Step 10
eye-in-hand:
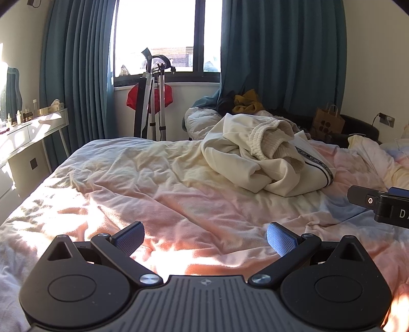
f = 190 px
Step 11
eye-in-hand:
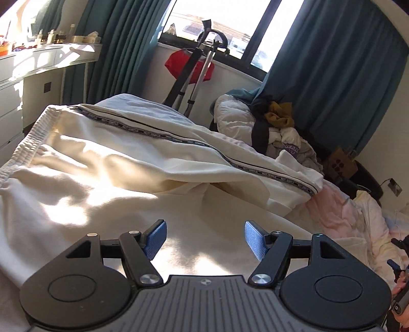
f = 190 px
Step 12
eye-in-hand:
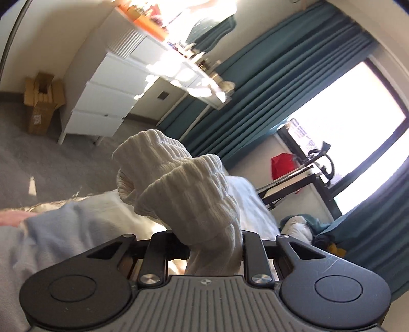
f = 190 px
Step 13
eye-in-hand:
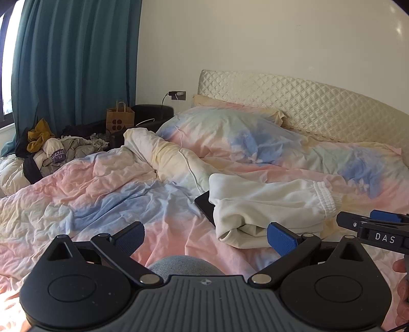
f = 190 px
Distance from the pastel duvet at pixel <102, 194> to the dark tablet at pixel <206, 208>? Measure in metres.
0.38 metres

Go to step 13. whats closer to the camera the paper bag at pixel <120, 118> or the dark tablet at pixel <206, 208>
the dark tablet

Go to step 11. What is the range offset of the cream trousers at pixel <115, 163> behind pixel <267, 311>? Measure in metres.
0.25 metres

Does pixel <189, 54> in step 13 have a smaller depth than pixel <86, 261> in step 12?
no

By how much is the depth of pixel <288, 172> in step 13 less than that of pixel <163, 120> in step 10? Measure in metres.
0.57 metres

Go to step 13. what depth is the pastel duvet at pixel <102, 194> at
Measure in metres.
0.62 metres

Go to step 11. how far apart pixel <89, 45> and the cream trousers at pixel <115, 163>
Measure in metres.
1.42 metres

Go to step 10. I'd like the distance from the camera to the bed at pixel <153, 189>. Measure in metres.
0.42 metres

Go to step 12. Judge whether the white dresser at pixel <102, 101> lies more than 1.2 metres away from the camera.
no

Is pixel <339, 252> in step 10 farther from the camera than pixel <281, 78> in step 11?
no

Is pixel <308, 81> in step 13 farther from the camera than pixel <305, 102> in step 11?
no

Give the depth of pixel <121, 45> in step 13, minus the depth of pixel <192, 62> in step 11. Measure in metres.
0.80 metres

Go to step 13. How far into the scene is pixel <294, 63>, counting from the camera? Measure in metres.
1.10 metres

